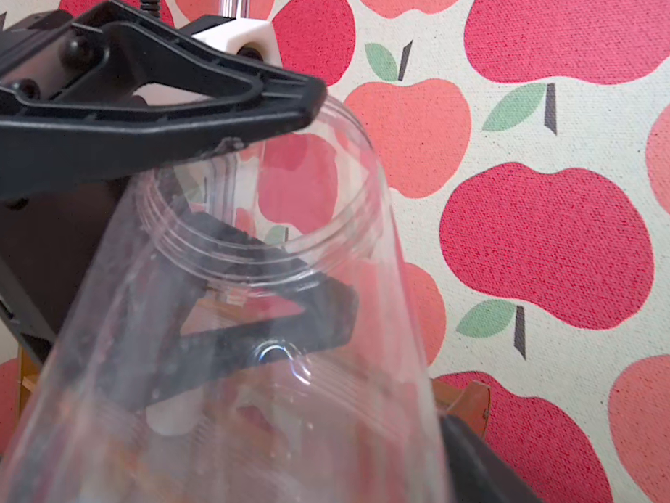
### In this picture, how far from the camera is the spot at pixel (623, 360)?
Somewhere near 19.2 in.

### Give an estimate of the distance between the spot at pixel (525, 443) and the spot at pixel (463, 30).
I'd say 15.7 in.

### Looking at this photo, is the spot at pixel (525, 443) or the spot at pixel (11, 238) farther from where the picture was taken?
It's the spot at pixel (525, 443).

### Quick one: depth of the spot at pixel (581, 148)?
Maybe 19.4 in.

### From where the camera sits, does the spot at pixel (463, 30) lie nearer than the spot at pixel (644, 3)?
No.

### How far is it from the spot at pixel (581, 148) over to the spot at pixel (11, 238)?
roughly 19.6 in

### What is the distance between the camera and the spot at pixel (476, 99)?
Looks like 21.7 in.

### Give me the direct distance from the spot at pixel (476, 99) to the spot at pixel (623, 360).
10.2 in

